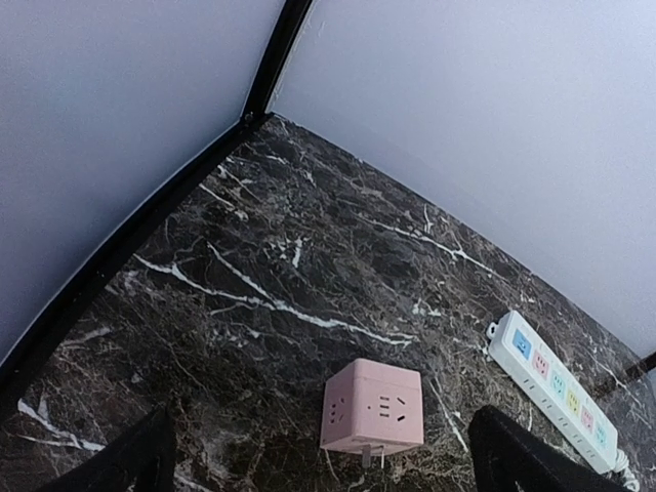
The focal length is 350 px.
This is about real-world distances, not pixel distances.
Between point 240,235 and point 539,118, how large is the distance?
1.521 ft

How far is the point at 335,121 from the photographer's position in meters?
0.55

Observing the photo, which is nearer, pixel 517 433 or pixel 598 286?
pixel 517 433

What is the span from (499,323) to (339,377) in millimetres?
280

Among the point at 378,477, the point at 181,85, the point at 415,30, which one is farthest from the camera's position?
the point at 415,30

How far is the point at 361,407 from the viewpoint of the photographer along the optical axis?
0.718 feet

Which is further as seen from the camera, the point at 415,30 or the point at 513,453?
the point at 415,30

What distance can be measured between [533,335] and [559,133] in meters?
0.31

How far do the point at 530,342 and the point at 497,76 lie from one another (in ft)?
1.23

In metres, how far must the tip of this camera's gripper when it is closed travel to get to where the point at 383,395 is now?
0.15

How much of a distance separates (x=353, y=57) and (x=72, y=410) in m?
0.54

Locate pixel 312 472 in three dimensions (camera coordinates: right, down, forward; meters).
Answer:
(-0.006, 0.170, 0.230)

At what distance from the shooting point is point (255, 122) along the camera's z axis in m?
0.51

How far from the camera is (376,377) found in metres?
0.24

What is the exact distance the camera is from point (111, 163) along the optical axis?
261 millimetres

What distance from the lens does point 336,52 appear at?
18.84 inches

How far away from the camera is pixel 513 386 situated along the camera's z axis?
372mm

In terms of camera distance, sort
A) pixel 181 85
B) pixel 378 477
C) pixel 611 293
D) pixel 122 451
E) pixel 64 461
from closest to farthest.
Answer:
pixel 122 451 < pixel 64 461 < pixel 378 477 < pixel 181 85 < pixel 611 293

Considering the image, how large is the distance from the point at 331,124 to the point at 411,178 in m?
0.16

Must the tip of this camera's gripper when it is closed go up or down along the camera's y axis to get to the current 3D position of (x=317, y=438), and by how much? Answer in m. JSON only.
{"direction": "down", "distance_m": 0.096}

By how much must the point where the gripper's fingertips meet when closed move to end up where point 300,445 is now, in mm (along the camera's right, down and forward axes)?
(-17, 98, 149)

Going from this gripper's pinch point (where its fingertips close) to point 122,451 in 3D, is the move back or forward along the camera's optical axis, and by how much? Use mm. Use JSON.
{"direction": "back", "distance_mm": 29}

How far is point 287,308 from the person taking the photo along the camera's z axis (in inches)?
12.56

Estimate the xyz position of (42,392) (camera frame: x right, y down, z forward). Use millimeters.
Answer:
(-195, 102, 179)

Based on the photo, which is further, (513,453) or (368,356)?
(368,356)

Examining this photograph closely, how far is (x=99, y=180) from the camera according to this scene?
25.6 cm

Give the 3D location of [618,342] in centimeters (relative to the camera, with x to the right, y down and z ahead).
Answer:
(70.8, 22.6, 60.1)
